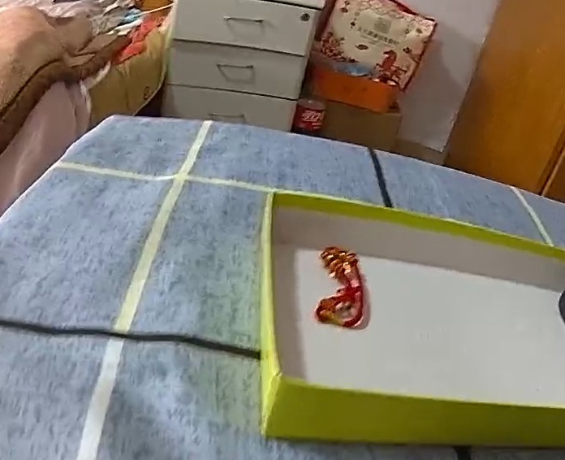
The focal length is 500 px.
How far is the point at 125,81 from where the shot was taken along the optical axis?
1.124m

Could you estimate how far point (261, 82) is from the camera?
54.44 inches

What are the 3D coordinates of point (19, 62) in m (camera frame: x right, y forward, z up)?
(-0.406, 0.679, 0.287)

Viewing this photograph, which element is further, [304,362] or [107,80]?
[107,80]

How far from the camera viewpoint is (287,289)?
265 mm

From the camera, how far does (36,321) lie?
0.215m

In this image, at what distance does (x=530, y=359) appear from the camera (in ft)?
0.827

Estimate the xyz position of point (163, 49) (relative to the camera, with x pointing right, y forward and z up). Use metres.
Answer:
(-0.334, 1.316, 0.520)

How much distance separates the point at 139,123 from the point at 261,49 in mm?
968

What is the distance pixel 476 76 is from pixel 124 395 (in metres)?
1.810

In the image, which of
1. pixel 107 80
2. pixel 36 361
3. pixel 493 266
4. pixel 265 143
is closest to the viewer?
pixel 36 361

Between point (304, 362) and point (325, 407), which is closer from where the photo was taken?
point (325, 407)

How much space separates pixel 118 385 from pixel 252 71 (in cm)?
127.7

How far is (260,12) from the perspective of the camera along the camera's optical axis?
1.262 metres

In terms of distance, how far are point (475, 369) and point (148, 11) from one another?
1.543 metres

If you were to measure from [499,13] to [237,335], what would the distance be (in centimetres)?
177.8

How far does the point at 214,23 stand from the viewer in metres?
1.276

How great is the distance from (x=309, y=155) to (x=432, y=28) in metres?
1.370

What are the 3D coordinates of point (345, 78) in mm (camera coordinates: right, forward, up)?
(190, 1599, 510)

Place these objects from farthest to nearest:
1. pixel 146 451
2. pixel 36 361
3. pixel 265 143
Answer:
pixel 265 143 > pixel 36 361 > pixel 146 451

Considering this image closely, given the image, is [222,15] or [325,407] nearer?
[325,407]

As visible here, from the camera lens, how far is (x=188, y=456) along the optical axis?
0.563 ft

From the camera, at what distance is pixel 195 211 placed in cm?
32.2
